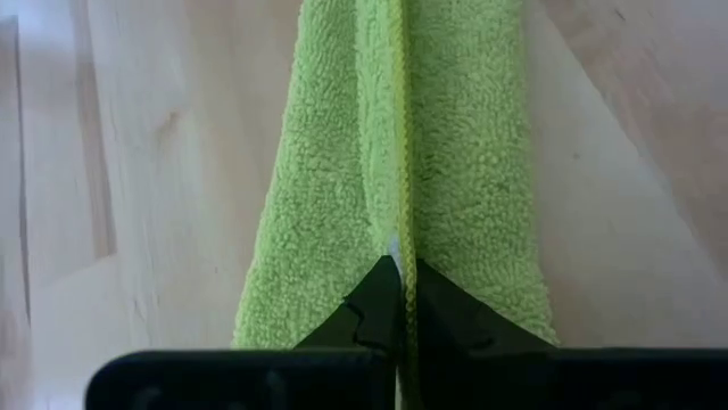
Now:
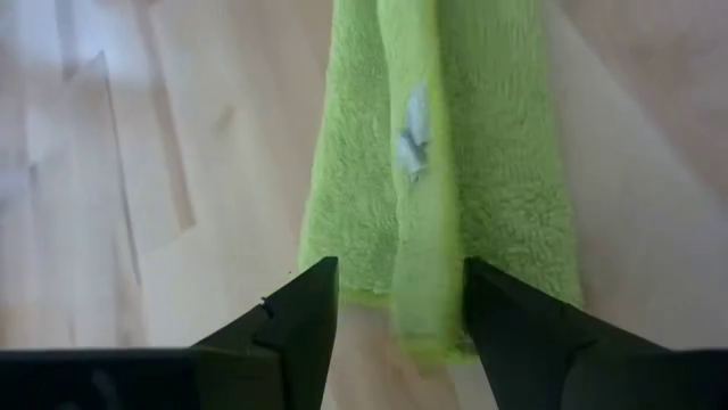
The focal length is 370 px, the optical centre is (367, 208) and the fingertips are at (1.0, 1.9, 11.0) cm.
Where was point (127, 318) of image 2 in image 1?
[6, 365]
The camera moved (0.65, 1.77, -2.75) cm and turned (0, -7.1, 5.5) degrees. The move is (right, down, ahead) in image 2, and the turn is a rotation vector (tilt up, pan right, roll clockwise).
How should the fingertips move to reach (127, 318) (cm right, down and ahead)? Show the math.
Match in image 1: (6, 365)
Lens distortion: small
With the camera's turn undone = (6, 365) rotated by (0, 7.1, -5.5) degrees = (100, 378)
Shift in y = 378 − 318 = 60 px
Pixels from centre = 378 − 208 = 170 px
Depth = (focal length × move down − pixels from centre × move ahead) / shift = (370 × 1.77 − 170 × (-2.75)) / 60 = (654.9 − (-467.5)) / 60 = 1122.4 / 60 = 18.7 cm
Right of the camera ≈ -12.3 cm
Down from the camera ≈ 5.6 cm
Offset = (right, down, depth) − fingertips = (-12.3, 5.6, 18.7) − (1.0, 1.9, 11.0) = (-13.3, 3.7, 7.7) cm
Would the fingertips close on that exact spot? no
